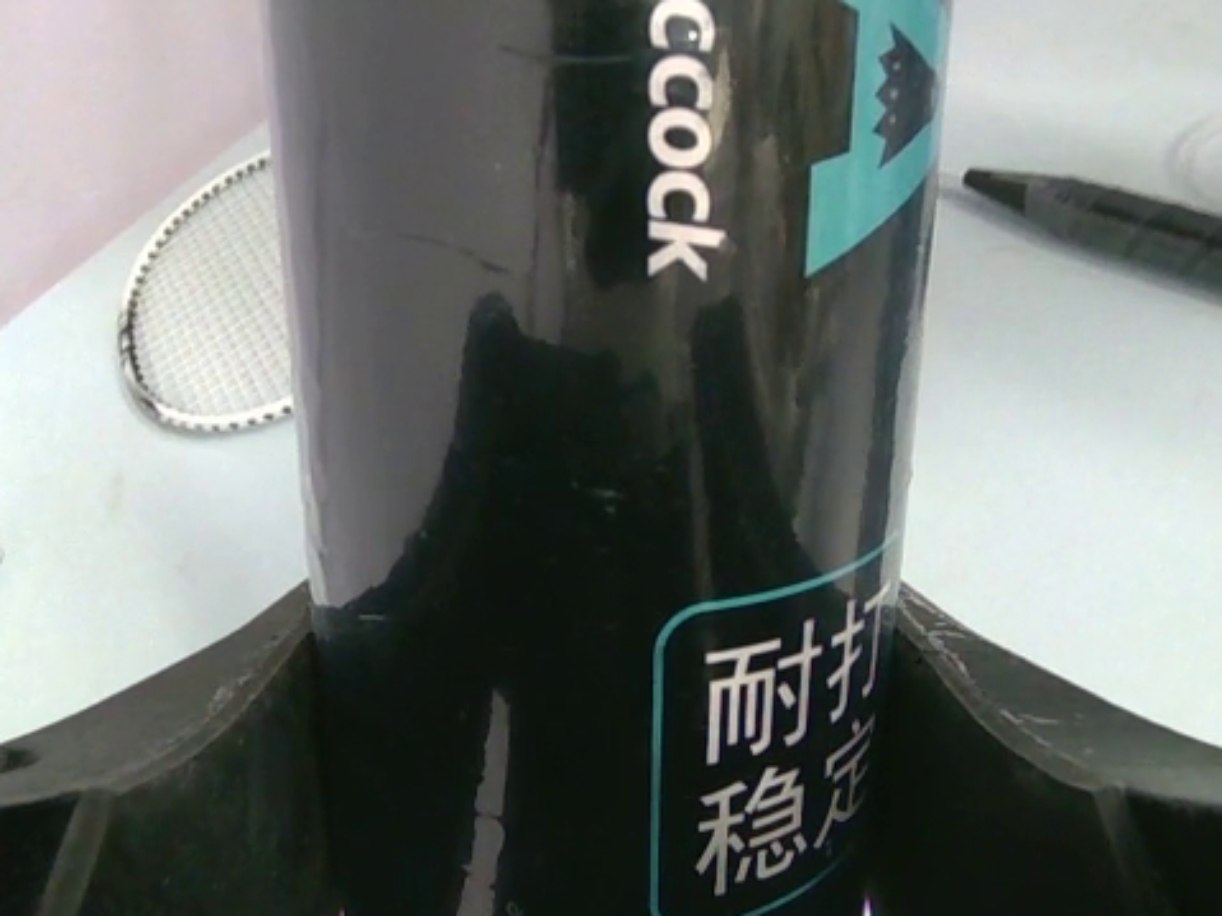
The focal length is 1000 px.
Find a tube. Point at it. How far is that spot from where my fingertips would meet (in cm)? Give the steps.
Where the fingertips would meet: pixel (613, 575), depth ≈ 14.9 cm
Tube: pixel (608, 85), depth ≈ 7.1 cm
Ahead = object depth − fingertip depth = 7.1 − 14.9 = -7.8 cm
Right of the fingertips ≈ 0.1 cm
Down from the fingertips ≈ -4.4 cm
Distance = √(ahead² + right² + down²) = √((-7.8)² + 0.1² + (-4.4)²) = 9.0 cm
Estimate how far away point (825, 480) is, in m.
0.085
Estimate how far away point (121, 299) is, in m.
0.606
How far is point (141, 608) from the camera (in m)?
0.461
